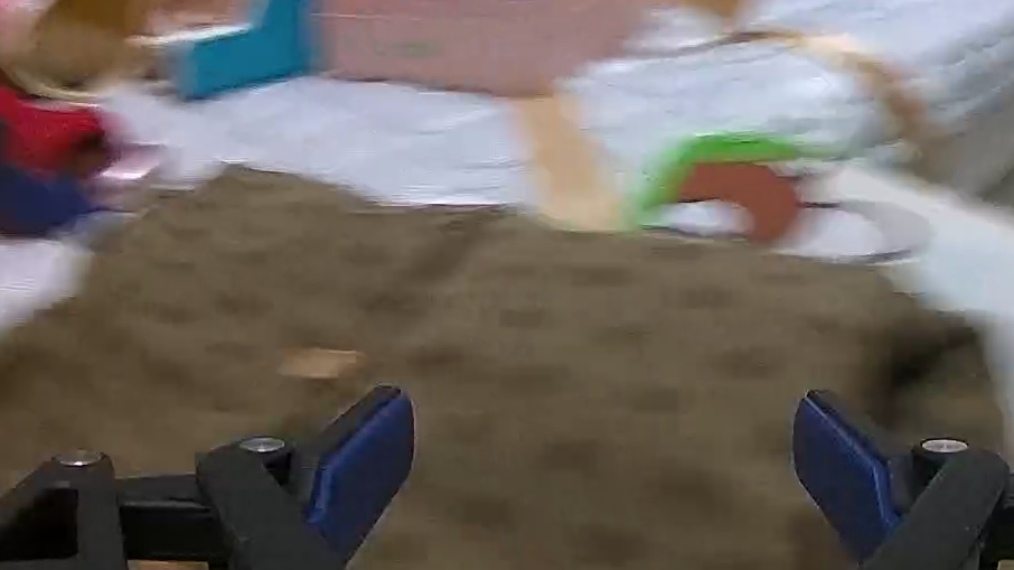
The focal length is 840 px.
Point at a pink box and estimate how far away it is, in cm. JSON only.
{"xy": [467, 17], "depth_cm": 53.1}
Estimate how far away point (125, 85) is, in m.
0.590
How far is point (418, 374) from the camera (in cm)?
22.5
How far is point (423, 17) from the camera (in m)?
0.544
